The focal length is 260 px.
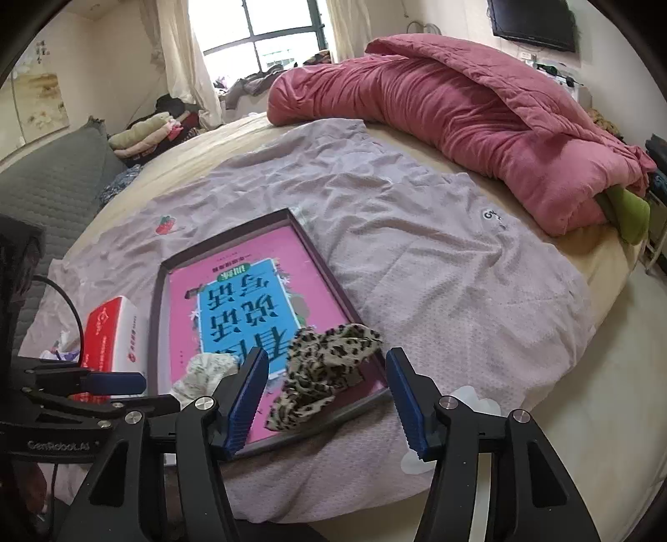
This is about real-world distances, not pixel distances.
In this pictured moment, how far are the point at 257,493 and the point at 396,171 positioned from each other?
0.521 metres

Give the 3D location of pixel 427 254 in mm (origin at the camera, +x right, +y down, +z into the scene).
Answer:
(118, -37, 293)

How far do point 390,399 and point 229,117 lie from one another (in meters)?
3.027

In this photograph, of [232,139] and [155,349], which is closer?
[155,349]

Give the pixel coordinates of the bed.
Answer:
(600, 267)

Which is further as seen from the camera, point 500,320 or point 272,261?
point 272,261

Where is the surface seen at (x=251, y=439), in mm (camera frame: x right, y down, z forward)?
(-67, 134, 188)

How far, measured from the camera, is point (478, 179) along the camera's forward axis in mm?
414

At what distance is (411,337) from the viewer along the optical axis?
228mm

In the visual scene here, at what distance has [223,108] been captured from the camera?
2.116 metres

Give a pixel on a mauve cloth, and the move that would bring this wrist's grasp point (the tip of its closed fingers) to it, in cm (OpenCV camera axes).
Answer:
(438, 259), offset (12.8, -6.7, 15.5)

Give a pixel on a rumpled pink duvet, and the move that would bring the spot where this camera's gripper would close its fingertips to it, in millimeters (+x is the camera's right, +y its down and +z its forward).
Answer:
(479,112), offset (289, -370, 220)

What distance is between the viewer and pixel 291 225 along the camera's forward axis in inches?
15.35

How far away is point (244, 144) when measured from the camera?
0.876m

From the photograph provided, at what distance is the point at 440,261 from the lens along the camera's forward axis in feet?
0.922

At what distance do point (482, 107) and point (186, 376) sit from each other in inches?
24.50

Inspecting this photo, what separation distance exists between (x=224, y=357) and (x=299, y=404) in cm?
8.9

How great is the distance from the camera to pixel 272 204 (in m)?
0.437

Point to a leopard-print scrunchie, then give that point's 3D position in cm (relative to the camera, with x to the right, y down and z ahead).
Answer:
(321, 370), at (-0.6, 6.1, 17.7)

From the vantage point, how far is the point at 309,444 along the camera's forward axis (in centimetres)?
18.2

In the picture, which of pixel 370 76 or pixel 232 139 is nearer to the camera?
pixel 370 76
